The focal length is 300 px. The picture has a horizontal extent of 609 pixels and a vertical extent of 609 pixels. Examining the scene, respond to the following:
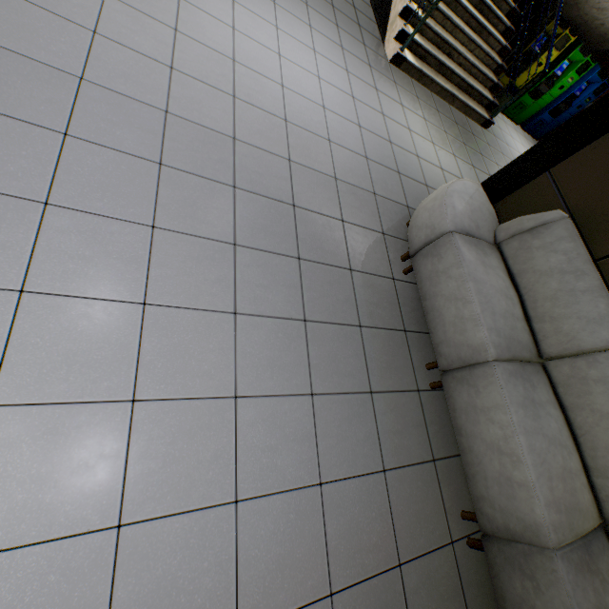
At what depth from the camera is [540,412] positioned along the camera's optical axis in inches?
80.2

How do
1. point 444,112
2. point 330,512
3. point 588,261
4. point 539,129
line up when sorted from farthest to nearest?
point 539,129, point 444,112, point 588,261, point 330,512

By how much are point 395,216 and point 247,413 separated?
252cm

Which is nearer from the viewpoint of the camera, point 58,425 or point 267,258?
point 58,425

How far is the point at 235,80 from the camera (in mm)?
2723

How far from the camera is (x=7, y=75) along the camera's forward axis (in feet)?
5.64

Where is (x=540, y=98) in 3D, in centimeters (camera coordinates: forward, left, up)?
(697, -539, 471)

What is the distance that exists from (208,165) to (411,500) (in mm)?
2721

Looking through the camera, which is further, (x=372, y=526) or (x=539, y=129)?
(x=539, y=129)

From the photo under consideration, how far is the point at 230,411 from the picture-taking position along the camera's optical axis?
5.44ft

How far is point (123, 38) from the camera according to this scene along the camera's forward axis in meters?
2.25

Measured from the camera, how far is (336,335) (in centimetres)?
223

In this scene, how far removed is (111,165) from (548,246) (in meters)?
3.21

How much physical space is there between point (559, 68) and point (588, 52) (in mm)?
451

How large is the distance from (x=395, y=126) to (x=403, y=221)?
167cm

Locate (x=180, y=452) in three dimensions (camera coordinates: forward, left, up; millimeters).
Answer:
(1472, 600, -715)

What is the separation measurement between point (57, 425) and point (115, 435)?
0.22 m

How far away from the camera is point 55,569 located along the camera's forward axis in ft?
3.73

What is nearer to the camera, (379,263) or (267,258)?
(267,258)

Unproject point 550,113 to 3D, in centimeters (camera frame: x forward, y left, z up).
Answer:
(737, -595, 462)

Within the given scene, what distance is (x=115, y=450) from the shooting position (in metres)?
1.35

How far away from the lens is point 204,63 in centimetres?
260

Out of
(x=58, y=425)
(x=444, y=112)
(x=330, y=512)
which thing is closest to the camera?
(x=58, y=425)
